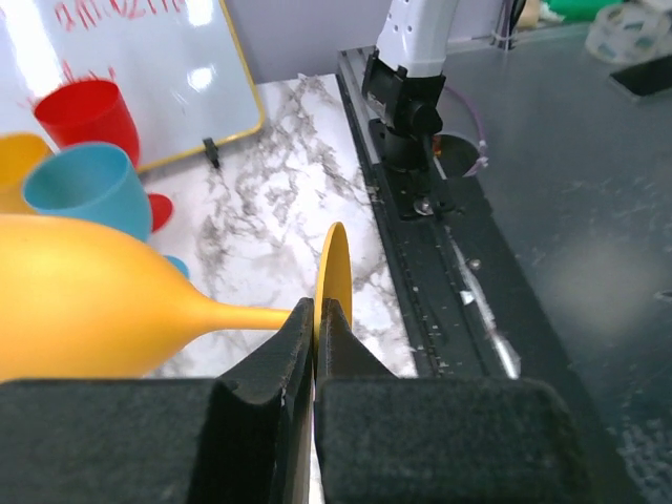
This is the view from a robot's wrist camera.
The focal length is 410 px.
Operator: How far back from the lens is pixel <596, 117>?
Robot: 60.4 centimeters
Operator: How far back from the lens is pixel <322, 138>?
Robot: 61.3 centimeters
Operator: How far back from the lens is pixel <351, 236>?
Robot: 49.8 centimeters
